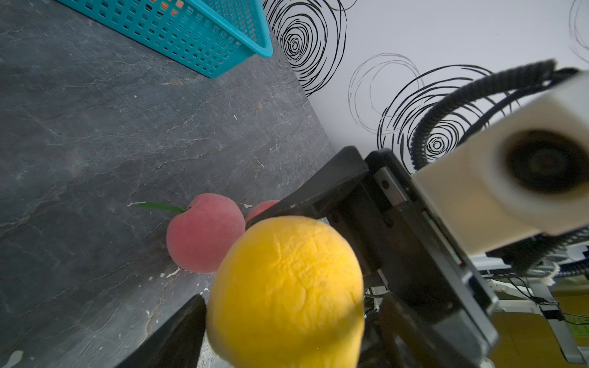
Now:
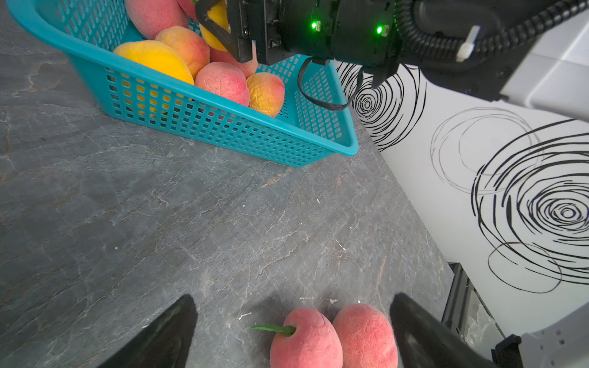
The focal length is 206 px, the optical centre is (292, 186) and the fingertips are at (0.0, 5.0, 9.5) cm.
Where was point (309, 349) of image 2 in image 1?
[205, 213]
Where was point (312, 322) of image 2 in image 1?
[213, 197]
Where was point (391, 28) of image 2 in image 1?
out of view
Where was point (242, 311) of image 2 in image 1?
[132, 199]
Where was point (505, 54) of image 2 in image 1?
out of view
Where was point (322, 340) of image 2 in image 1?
[221, 208]
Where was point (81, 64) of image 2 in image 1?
out of view
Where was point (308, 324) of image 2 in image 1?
[209, 199]
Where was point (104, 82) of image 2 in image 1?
out of view
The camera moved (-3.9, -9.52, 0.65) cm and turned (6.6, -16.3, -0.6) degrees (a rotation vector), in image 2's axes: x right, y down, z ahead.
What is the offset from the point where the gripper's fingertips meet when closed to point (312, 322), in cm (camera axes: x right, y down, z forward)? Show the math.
In image 1: (213, 197)
Lens distortion: small, but non-square pixels can throw off triangulation
Estimated depth ≈ 20.9 cm
Right of the camera ≈ 2.0 cm
Down from the camera ≈ 12.9 cm
From the fingertips = (right, down, depth) - fingertips = (2.0, 12.9, 20.9) - (0.0, 5.0, 9.5) = (2.0, 7.9, 11.4) cm
Between the fingers? no
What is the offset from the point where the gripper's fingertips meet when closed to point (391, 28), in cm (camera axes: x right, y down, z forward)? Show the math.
In image 1: out of view, so can't triangulate
Estimated depth ≈ 16.0 cm
Right of the camera ≈ 7.7 cm
Down from the camera ≈ -11.5 cm
From the fingertips = (right, down, depth) - fingertips = (7.7, -11.5, 16.0) - (0.0, 5.0, 9.5) = (7.7, -16.5, 6.5) cm
Between the fingers? no
